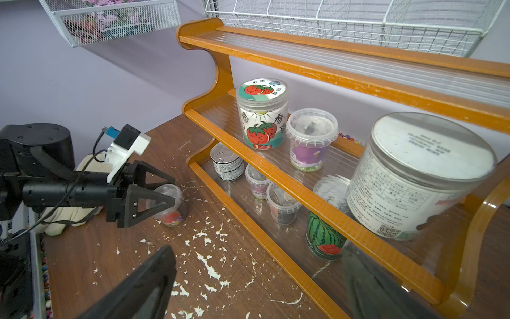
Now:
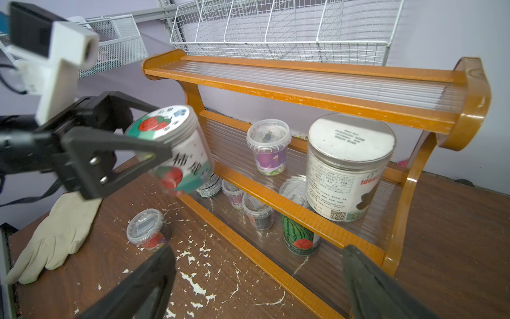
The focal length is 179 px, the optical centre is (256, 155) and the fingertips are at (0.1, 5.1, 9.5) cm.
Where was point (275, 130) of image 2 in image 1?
[319, 122]
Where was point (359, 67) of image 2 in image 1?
[445, 58]
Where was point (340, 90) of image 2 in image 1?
[423, 84]
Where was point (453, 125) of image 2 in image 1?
out of view
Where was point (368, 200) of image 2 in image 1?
[432, 221]
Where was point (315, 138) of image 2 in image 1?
[383, 140]
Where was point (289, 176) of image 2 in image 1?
[325, 174]
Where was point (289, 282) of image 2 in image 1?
[309, 285]
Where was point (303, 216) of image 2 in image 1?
[344, 224]
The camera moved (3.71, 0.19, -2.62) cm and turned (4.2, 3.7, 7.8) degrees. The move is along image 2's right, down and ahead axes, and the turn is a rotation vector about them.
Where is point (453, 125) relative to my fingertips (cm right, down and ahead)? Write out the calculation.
Same point in image 1: out of view, so can't triangulate
Estimated depth: about 12.0 cm
Right of the camera: about 13.3 cm
Down from the camera: about -1.8 cm
Offset = (right, down, depth) - fingertips = (13.3, -1.8, 12.0) - (0.1, 5.1, 9.5) = (13.2, -6.9, 2.5) cm
Between the fingers? no
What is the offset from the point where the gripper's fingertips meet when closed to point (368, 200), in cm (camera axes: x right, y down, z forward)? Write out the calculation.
Same point in image 1: (432, 221)
Lens distortion: small
With the camera's turn undone = (432, 221) rotated by (-4.2, -3.7, -7.8) degrees = (422, 209)
Shift in x = 422 - 368 = 54 px
Pixels from centre = 422 - 256 = 166 px
Depth = (focal length * move right - pixels from centre * move ahead) / shift = (179 * 3.71 - 166 * (-2.62)) / 54 = (664.09 - (-434.92)) / 54 = 1099.01 / 54 = 20.4 cm
Right of the camera: about 12.8 cm
Down from the camera: about 4.8 cm
Offset = (right, down, depth) - fingertips = (12.8, 4.8, 20.4) - (0.1, 5.1, 9.5) = (12.7, -0.3, 10.9) cm
Between the fingers? no
